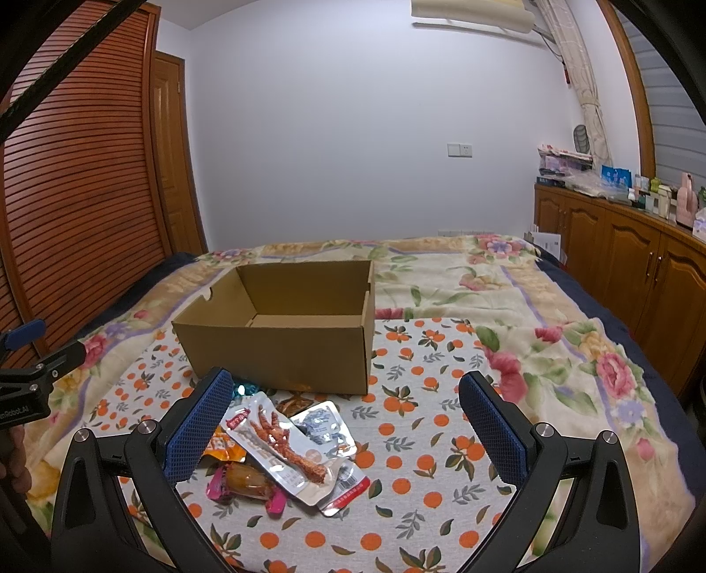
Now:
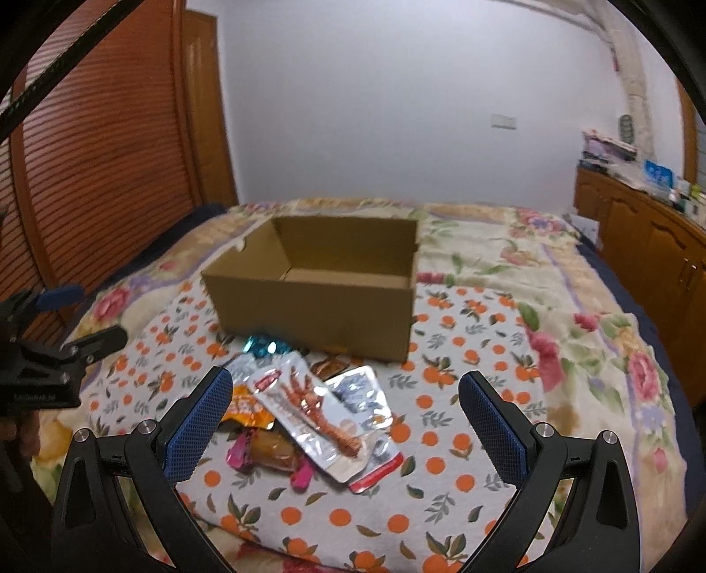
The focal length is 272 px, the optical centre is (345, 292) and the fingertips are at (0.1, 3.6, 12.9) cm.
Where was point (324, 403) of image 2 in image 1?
[290, 436]
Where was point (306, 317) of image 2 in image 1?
[270, 359]
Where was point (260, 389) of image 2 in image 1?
[232, 427]
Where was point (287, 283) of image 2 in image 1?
[253, 329]
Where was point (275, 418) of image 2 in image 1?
[246, 452]
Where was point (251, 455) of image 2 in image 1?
[227, 487]
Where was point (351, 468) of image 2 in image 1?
[319, 493]
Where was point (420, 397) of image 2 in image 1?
[382, 425]
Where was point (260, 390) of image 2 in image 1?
[232, 428]
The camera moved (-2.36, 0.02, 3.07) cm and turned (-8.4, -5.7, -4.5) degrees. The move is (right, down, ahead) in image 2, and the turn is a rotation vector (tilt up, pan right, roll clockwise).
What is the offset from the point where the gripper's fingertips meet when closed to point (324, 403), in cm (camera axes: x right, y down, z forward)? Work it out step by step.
Match in image 1: (290, 436)
Lens distortion: too large to triangulate
Depth by eye ≈ 28.3 cm
Right of the camera ≈ -2.4 cm
Down from the camera ≈ 12.2 cm
From the fingertips = (right, down, depth) - fingertips = (-2.4, 12.2, 28.3) - (0.1, 3.6, 12.9) = (-2.5, 8.6, 15.4) cm
Between the fingers? no
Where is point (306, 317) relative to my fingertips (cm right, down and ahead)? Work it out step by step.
Match in image 1: (270, 359)
Lens distortion: small
Without the rotation = (270, 359) rotated by (8.4, 5.7, 4.5) degrees = (297, 312)
Disparity in x = 297 - 306 = -9 px, too small to triangulate
Depth by eye ≈ 35.8 cm
Right of the camera = (x - centre x) · depth / focal length = (306 - 345) · 35.8 / 272 = -5.1 cm
Down from the camera = (y - centre y) · depth / focal length = (317 - 292) · 35.8 / 272 = 3.3 cm
From the fingertips = (right, down, depth) - fingertips = (-5.1, 3.3, 35.8) - (0.1, 3.6, 12.9) = (-5.2, -0.3, 22.9) cm
Between the fingers? no
